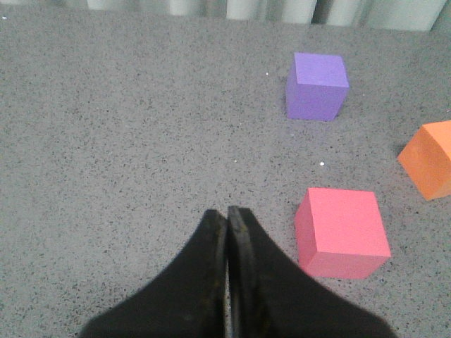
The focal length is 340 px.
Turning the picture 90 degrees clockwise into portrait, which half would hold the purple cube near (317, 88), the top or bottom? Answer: Bottom
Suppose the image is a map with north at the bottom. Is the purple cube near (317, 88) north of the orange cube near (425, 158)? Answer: No
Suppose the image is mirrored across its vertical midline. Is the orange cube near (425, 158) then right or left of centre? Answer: Left
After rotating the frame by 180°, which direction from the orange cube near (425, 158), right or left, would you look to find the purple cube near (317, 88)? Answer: Right
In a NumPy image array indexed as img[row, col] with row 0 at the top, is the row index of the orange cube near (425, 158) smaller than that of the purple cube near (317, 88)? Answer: No
